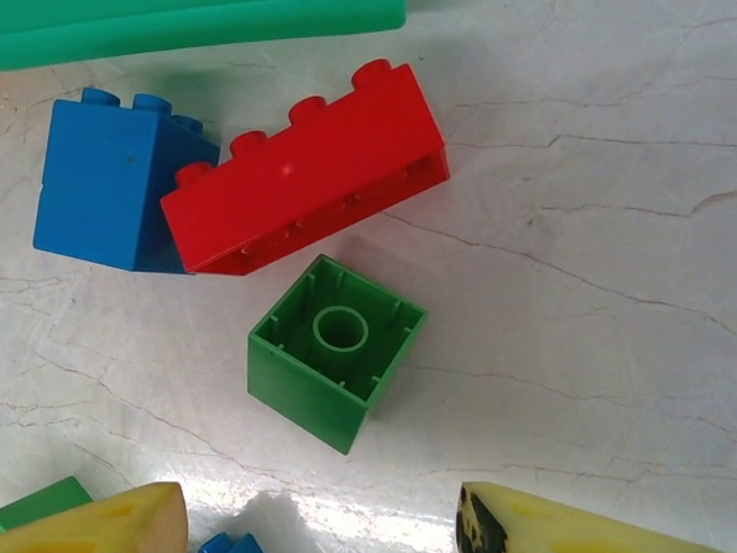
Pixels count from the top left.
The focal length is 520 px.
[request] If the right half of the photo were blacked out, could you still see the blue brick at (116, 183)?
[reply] yes
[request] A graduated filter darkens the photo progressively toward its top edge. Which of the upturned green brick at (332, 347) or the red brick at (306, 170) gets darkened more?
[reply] the red brick
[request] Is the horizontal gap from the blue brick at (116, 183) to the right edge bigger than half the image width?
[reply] yes
